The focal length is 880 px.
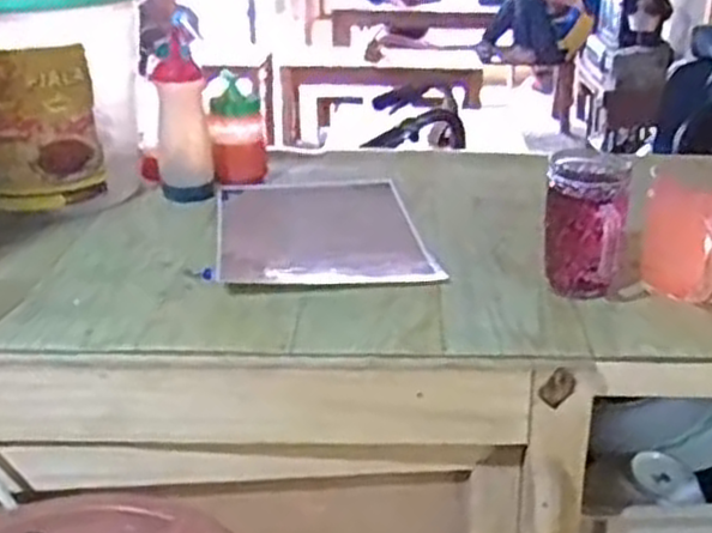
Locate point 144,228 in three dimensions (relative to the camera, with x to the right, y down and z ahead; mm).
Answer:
(-220, -40, 953)

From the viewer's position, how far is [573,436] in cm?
71.7

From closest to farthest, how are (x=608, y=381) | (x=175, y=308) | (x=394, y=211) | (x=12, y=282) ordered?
(x=608, y=381), (x=175, y=308), (x=12, y=282), (x=394, y=211)

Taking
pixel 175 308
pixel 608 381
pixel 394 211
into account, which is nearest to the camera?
pixel 608 381

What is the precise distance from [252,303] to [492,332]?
21.1 centimetres

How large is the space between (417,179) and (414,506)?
425mm

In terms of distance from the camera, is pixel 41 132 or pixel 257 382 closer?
pixel 257 382

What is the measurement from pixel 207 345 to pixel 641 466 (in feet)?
1.546

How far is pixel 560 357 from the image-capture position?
69.6 cm

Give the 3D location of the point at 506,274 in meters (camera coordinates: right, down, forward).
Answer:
(0.145, 0.008, 0.832)

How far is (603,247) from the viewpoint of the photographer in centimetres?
75.3

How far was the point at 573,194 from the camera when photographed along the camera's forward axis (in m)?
0.743

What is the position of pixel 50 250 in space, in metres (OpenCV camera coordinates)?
(-0.305, -0.016, 0.926)

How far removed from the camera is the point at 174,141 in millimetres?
1004

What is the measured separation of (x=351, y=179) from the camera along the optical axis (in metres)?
1.069

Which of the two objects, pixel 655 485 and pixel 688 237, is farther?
pixel 655 485

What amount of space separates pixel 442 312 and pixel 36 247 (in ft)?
1.446

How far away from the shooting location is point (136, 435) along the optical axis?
2.438 feet

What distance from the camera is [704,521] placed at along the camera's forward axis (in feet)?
2.654

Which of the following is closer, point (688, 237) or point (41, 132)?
point (688, 237)

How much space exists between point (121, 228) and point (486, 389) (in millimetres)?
454

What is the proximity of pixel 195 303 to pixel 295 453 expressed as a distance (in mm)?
158

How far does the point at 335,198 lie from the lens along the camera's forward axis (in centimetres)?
101.4
